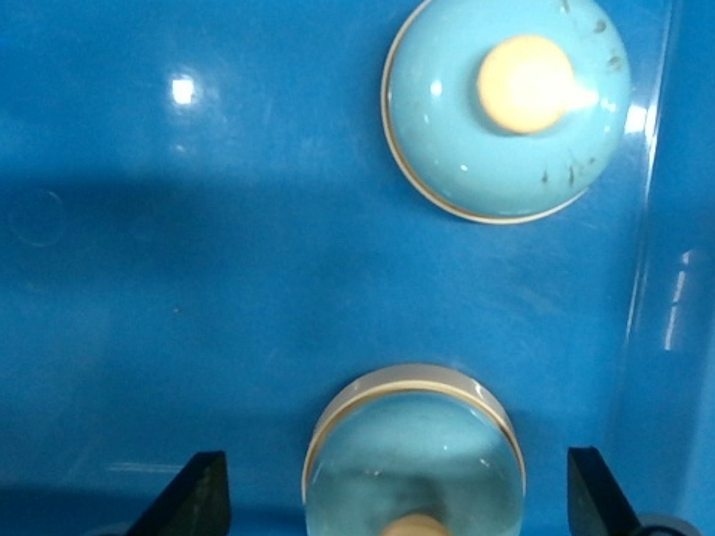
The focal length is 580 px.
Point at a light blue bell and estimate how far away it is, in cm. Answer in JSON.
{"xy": [414, 478], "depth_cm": 13.9}
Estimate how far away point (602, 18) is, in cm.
12.9
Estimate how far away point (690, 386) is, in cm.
14.8
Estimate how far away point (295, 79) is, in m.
0.16
